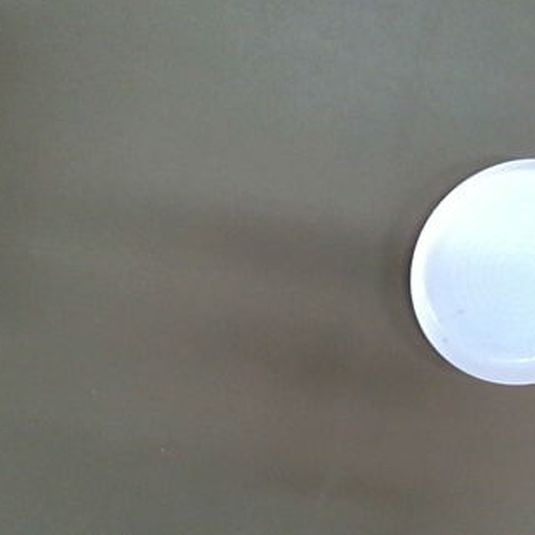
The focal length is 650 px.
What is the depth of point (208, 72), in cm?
47.8
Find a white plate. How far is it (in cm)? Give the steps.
Pixel: (529, 253)
Edges: (525, 160), (525, 382)
Size in pixels = 382 - 160 = 222 px
Actual size ≈ 18.5 cm
Distance = focal length · actual size / size in pixels = 650 · 18.5 / 222 = 54.2 cm
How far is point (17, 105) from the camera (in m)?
0.48
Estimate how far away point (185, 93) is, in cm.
48.2
